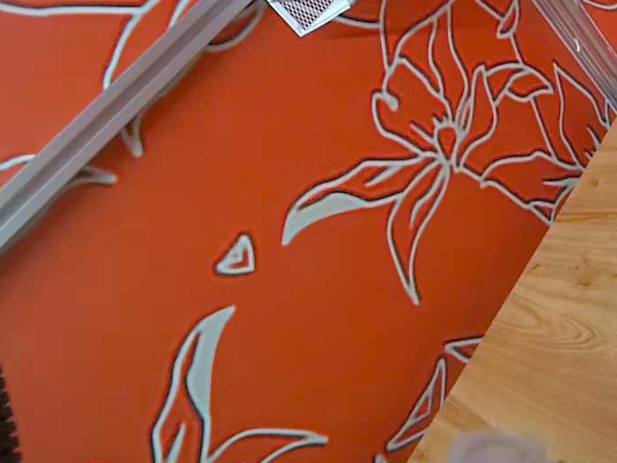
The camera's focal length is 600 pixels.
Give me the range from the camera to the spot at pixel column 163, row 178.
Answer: about 61.9 cm
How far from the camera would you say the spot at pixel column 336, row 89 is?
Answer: about 65.9 cm
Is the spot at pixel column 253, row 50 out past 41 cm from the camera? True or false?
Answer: true
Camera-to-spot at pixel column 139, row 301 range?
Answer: about 62.1 cm
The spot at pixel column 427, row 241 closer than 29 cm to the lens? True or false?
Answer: false
